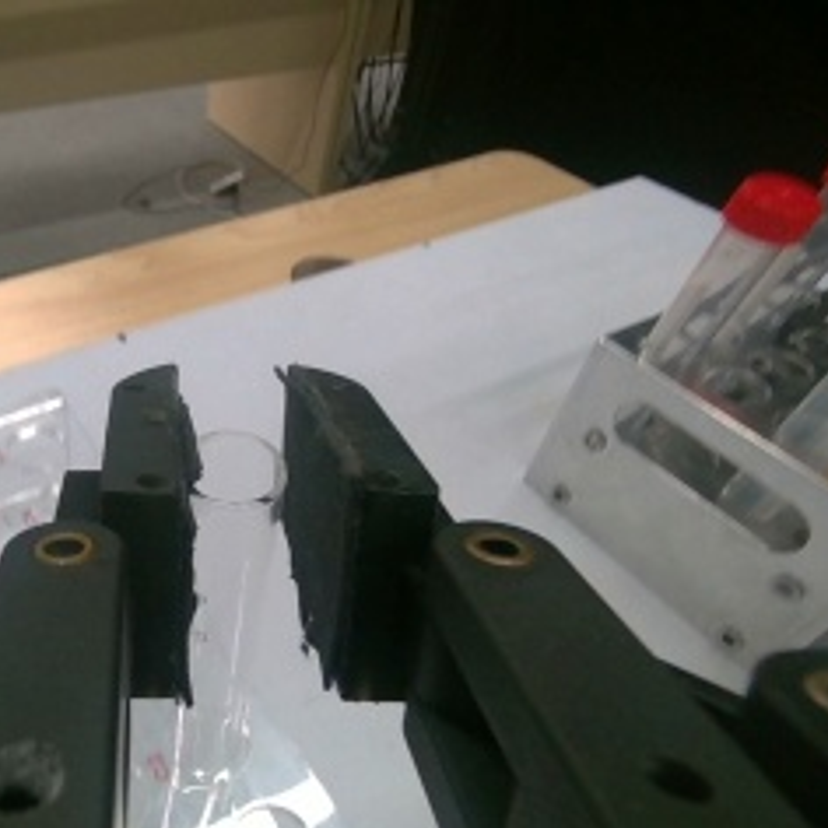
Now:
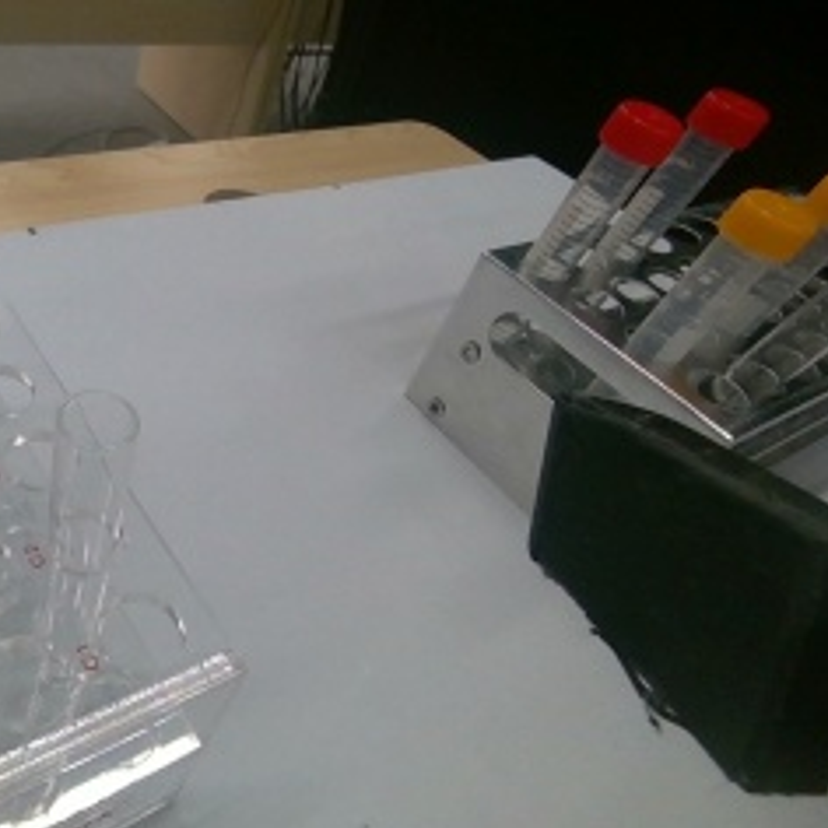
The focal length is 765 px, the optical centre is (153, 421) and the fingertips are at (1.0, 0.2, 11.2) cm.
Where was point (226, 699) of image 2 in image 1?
out of view
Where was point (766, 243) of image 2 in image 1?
out of view
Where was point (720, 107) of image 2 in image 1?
out of view
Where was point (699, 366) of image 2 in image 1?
out of view
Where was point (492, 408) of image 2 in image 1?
[625, 498]
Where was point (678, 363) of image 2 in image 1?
out of view
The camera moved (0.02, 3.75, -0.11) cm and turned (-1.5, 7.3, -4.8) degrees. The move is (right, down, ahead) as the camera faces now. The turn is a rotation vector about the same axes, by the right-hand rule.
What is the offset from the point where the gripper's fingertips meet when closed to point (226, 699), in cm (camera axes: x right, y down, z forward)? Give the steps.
Match in image 1: out of view, so can't triangulate
Estimated depth ≈ 15.1 cm
Right of the camera = (x - centre x) * depth / focal length = (226 - 153) * 15.1 / 765 = 1.4 cm
Down from the camera = (y - centre y) * depth / focal length = (699 - 421) * 15.1 / 765 = 5.5 cm
From the fingertips = (right, down, depth) - fingertips = (1.4, 5.5, 15.1) - (1.0, 0.2, 11.2) = (0.4, 5.3, 3.9) cm
Between the fingers? no
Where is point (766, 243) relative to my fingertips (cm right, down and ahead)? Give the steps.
Match in image 1: out of view, so can't triangulate
Estimated depth ≈ 21.1 cm
Right of the camera ≈ 17.1 cm
Down from the camera ≈ -5.0 cm
From the fingertips = (right, down, depth) - fingertips = (17.1, -5.0, 21.1) - (1.0, 0.2, 11.2) = (16.1, -5.2, 9.9) cm
Between the fingers? no
